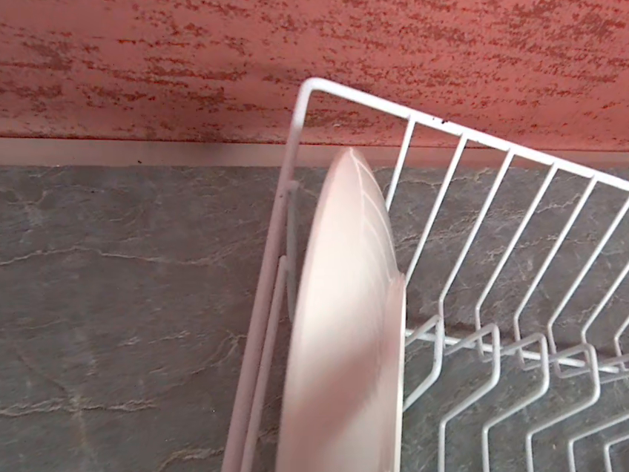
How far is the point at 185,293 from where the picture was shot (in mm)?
282

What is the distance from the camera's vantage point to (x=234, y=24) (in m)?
0.279

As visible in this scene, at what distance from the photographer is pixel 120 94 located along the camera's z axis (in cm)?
31.1

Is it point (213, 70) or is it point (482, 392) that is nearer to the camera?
point (482, 392)

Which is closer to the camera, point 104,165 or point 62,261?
point 62,261

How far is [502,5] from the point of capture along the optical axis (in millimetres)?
288

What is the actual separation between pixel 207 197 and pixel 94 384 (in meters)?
0.110

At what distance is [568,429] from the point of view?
0.920 feet

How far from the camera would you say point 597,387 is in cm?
28.4

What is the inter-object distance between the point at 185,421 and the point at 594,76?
1.169 feet

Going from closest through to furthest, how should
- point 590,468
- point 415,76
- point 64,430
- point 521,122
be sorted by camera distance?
1. point 64,430
2. point 590,468
3. point 415,76
4. point 521,122

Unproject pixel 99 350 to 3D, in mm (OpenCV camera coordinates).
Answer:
(-95, 49, 260)

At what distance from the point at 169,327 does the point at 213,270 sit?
3.6 centimetres

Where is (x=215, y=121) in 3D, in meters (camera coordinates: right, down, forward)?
(-0.058, -0.068, 0.337)

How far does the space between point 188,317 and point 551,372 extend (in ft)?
0.710

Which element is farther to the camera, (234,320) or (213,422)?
(234,320)

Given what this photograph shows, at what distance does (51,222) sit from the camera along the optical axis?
289 mm

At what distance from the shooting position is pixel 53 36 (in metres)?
0.274

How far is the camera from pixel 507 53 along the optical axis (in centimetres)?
32.1

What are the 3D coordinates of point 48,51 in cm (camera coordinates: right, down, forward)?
(-12.5, -8.5, 28.0)

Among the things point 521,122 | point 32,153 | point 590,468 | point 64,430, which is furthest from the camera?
point 521,122

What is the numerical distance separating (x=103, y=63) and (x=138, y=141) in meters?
0.047
